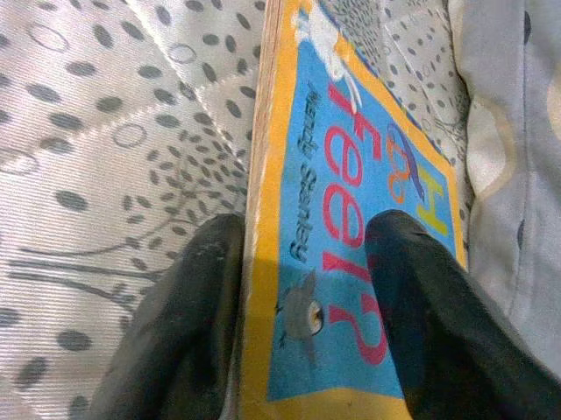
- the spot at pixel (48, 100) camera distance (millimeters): 100
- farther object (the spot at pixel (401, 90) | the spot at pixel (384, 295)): spot at pixel (401, 90)
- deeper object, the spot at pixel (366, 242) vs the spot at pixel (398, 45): spot at pixel (398, 45)
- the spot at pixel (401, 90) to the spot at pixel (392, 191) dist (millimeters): 90
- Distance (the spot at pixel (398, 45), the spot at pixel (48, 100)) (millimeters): 209
